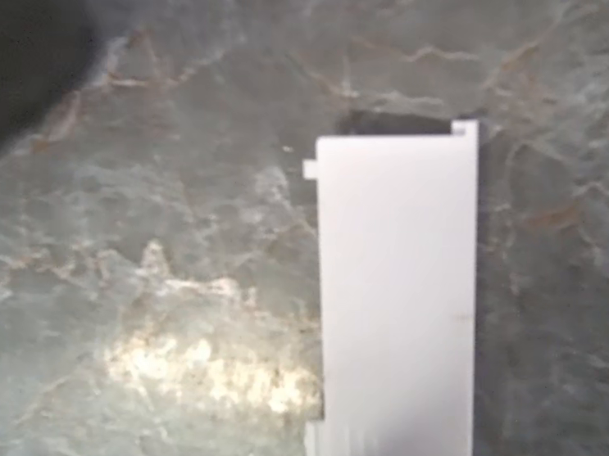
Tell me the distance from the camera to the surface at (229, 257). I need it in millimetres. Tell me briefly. Depth: 98 millimetres.
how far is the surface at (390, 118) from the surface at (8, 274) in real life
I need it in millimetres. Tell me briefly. ~75 millimetres
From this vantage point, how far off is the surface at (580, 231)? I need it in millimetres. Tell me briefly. The surface at (580, 231) sits about 81 millimetres away.
